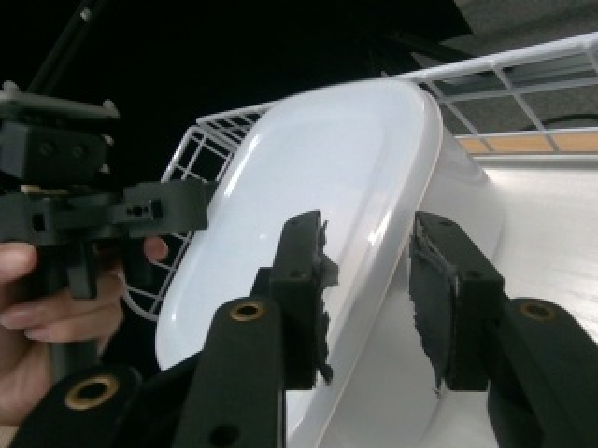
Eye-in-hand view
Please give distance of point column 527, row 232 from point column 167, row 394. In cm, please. 33.3 cm.
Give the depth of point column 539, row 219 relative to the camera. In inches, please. 12.7 in.
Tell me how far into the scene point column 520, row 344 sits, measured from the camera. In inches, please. 2.6 in.
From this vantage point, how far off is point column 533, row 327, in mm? 68 mm.
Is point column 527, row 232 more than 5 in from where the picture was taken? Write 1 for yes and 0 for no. 1
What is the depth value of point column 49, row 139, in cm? 25.0 cm.
